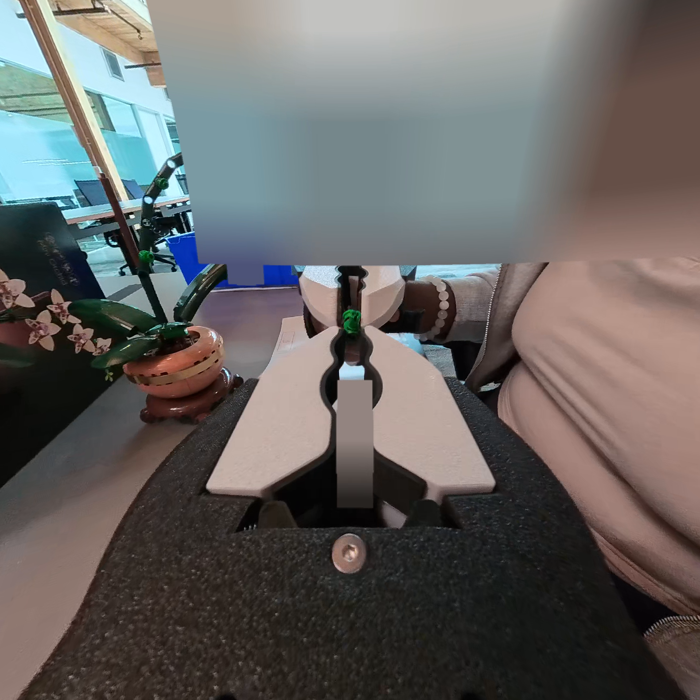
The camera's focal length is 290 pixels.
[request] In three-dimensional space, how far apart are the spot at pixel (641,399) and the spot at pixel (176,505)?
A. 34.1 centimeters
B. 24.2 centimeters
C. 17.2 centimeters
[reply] B
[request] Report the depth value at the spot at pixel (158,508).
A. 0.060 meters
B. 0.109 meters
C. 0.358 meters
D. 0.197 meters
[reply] A
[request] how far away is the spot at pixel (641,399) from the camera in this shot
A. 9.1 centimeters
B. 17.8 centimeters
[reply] B
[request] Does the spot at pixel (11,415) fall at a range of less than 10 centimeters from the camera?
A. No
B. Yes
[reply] A
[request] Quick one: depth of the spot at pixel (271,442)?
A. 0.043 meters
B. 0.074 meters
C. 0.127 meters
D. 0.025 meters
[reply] B
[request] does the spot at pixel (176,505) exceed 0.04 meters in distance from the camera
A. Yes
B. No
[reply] A
